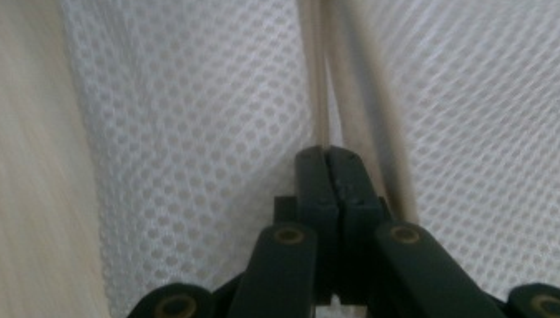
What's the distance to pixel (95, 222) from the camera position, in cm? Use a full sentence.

In camera coordinates, pixel (95, 222) has a depth of 11.1cm.

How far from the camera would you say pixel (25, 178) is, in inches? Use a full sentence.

The depth of pixel (25, 178) is 4.4in.

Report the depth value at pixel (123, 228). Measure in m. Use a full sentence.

The camera is separated from pixel (123, 228) by 0.111m.

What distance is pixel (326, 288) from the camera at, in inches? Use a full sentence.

The z-distance from the camera to pixel (326, 288) is 3.1in.

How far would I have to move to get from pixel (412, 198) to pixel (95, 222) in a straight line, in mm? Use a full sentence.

The actual distance between pixel (412, 198) and pixel (95, 222) is close to 94mm.

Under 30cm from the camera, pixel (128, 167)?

yes

